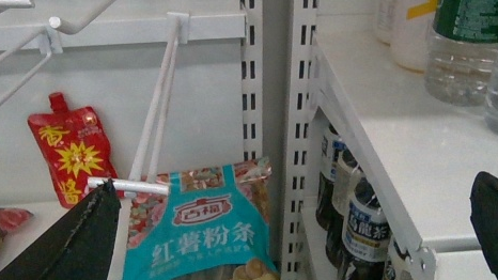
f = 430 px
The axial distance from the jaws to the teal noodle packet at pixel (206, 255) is 9.8 inches.
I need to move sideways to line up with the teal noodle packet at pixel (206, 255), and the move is 2.5 inches left.
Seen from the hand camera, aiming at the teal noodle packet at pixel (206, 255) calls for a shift down.
